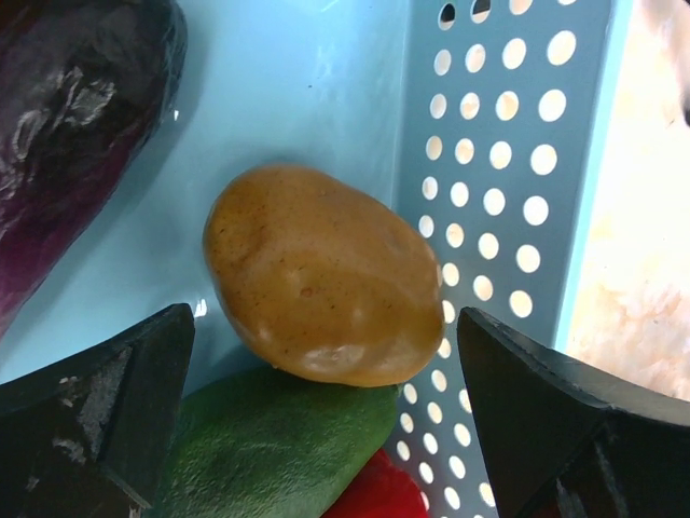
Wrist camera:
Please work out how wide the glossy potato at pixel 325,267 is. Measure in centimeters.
7.9 cm or so.
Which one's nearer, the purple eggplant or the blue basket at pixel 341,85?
That's the purple eggplant.
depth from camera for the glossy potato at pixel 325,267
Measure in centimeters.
I'd say 12.9 cm.
